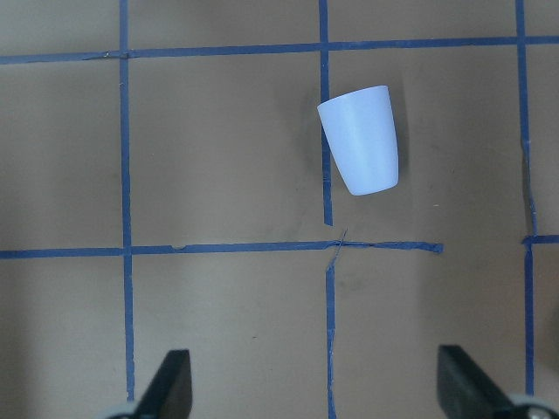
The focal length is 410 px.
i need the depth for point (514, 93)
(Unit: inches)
About 19.0in from the camera.
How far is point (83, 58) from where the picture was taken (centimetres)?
It's about 49.1cm away.
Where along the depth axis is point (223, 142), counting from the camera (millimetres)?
Point (223, 142) sits about 488mm away.
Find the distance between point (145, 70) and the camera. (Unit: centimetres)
48.9cm, roughly.
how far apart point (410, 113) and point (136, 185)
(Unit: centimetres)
Estimated: 34.1cm.
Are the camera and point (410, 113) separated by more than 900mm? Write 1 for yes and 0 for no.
0
